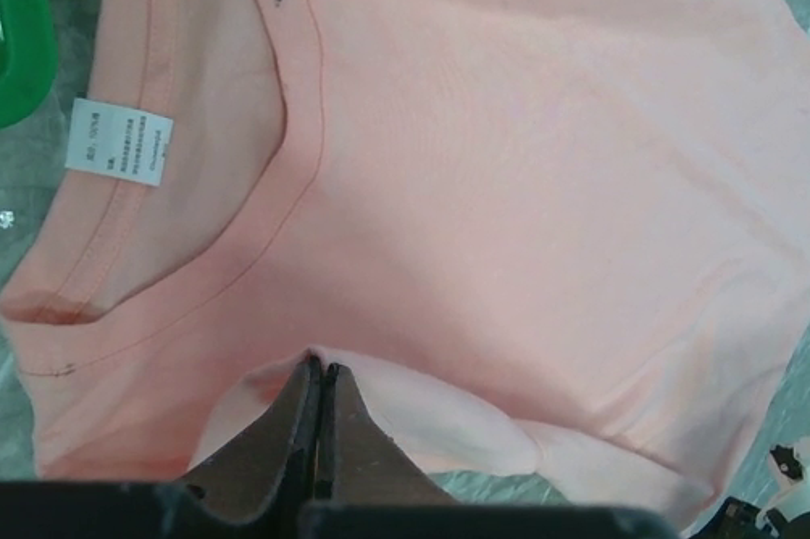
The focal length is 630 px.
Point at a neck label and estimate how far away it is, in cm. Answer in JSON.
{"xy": [123, 142], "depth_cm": 23.1}
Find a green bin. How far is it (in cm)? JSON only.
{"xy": [0, 97], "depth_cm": 15.4}
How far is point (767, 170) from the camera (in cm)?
47.6
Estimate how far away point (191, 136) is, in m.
0.243
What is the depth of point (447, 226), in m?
0.325
